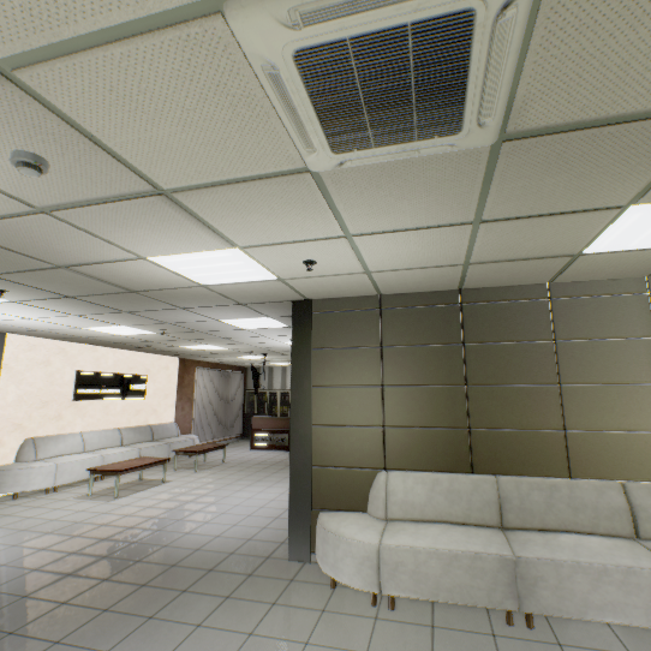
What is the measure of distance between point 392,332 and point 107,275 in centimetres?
339

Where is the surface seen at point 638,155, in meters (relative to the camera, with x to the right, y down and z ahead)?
(1.72, -0.94, 2.08)

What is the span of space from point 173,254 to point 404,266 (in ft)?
7.39

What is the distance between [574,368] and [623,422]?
0.71 meters

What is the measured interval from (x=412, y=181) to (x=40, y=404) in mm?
9889

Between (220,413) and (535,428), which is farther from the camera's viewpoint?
(220,413)

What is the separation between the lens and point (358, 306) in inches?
202

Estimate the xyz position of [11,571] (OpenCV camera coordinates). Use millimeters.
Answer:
(-3643, 2849, 4562)

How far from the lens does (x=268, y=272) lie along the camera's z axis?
412cm

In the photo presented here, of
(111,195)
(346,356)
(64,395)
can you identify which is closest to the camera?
(111,195)

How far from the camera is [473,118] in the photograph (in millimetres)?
1722

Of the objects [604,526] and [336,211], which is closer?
[336,211]

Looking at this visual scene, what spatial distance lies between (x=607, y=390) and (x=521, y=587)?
2.25m

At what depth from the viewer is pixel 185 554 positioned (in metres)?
5.00

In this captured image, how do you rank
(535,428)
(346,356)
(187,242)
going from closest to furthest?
(187,242) → (535,428) → (346,356)

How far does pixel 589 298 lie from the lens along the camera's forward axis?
4.40 metres

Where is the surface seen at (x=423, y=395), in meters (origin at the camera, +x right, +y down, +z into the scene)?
(1.20, 0.86, 4.71)

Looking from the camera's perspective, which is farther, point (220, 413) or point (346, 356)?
point (220, 413)

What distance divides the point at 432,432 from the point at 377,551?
57.9 inches

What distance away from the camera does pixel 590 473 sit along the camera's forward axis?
4117mm

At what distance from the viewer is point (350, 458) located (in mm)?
4821

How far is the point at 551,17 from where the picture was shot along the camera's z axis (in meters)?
1.31

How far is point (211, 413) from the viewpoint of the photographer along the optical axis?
50.3ft
